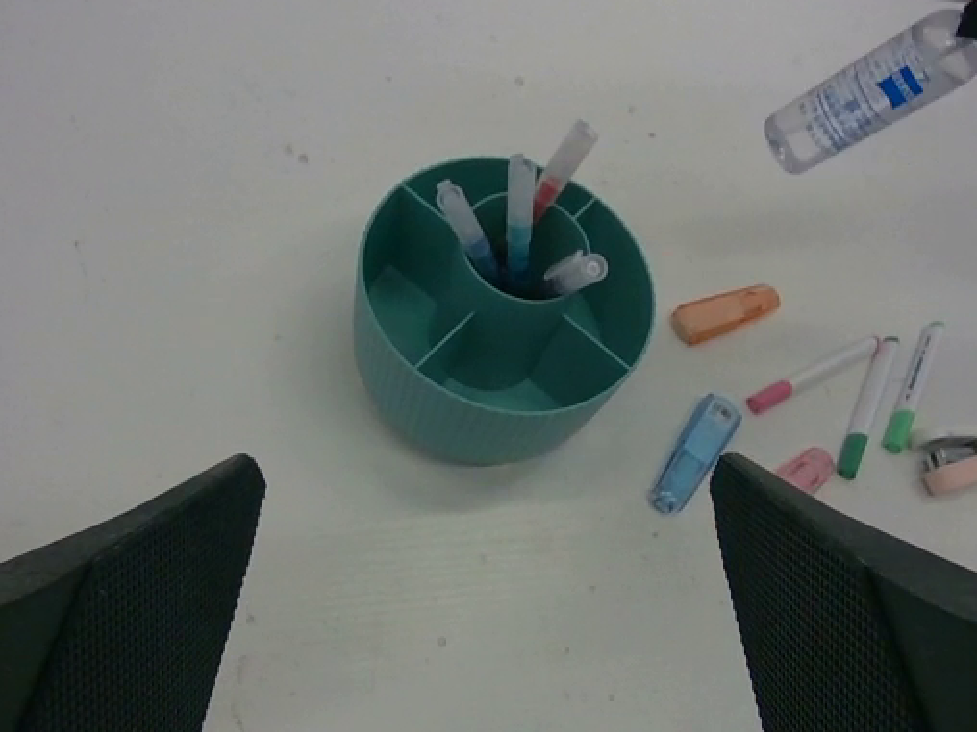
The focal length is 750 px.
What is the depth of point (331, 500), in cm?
39.0
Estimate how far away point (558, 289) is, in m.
0.336
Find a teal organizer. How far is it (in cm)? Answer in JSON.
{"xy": [483, 373], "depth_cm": 39.4}
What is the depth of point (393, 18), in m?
0.559
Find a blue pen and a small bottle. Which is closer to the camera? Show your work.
Blue pen: pixel (710, 427), depth: about 45.1 cm
Small bottle: pixel (924, 62), depth: about 31.7 cm
Depths: 31.7 < 45.1
Answer: small bottle
